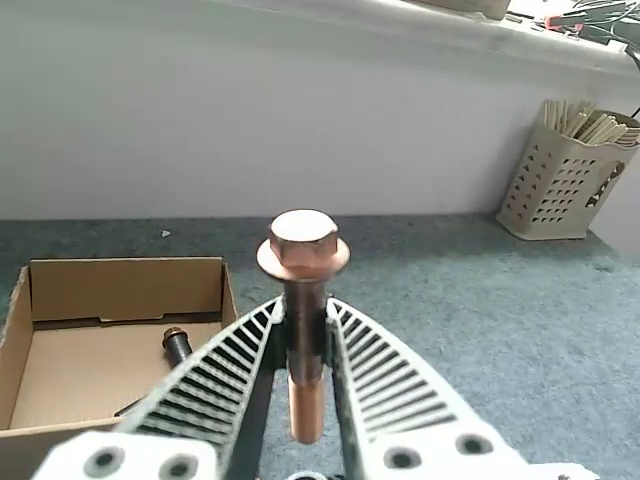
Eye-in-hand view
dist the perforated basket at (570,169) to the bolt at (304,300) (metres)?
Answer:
Straight line: 0.613m.
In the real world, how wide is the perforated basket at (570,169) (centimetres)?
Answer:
Something like 14.0cm.
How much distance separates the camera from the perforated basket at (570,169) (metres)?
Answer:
Close to 0.611m.
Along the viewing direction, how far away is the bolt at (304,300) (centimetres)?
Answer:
The depth is 11.5cm.
